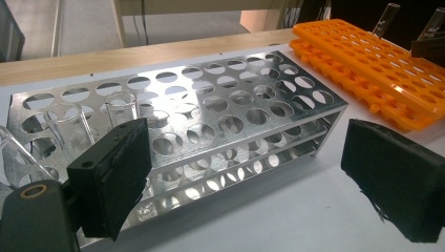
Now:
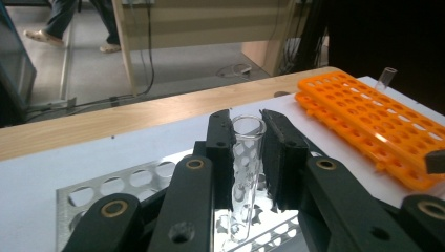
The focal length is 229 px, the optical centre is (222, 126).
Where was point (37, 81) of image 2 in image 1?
[25, 48]
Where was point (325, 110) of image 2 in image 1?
[321, 56]
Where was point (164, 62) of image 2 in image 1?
[159, 32]
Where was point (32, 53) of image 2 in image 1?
[19, 19]
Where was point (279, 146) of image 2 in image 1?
on the gripper
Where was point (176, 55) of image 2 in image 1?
[172, 25]
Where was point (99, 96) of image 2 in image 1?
hidden
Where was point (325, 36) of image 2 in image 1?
[327, 6]
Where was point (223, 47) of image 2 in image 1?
[221, 19]
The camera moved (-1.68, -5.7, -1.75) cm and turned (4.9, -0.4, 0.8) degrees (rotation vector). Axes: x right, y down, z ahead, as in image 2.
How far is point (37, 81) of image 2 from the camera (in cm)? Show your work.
Match in image 1: (25, 48)
Lens distortion: small
Without the rotation = (25, 48) rotated by (-4.9, 0.4, -0.8) degrees = (32, 72)
Disparity in y = 72 - 81 = -9 px, too small to triangulate
Depth by eye ≈ 166.2 cm
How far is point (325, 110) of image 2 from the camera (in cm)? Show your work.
Match in image 1: (321, 56)
Lens distortion: small
Without the rotation = (321, 56) rotated by (-4.9, 0.4, -0.8) degrees = (320, 75)
Disparity in y = 75 - 110 = -35 px
Pixels from centre = 75 - 126 = -51 px
Depth = (focal length × move down - pixels from centre × move ahead) / disparity = (229 × (-5.7) - (-51) × (-1.75)) / (-35) = (-1305.3 - 89.25) / (-35) = -1394.55 / (-35) = 39.8 cm
